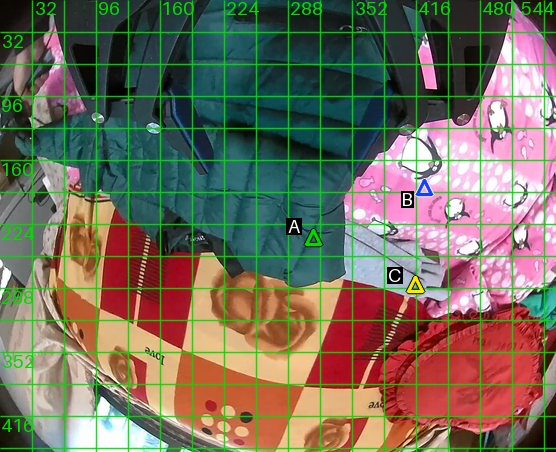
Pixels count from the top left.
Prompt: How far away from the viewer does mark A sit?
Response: Close to 27.6 cm.

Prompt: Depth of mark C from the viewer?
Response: Maybe 27.6 cm.

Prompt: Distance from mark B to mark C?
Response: I'd say 15.6 cm.

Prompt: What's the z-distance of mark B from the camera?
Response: It's about 21.2 cm away.

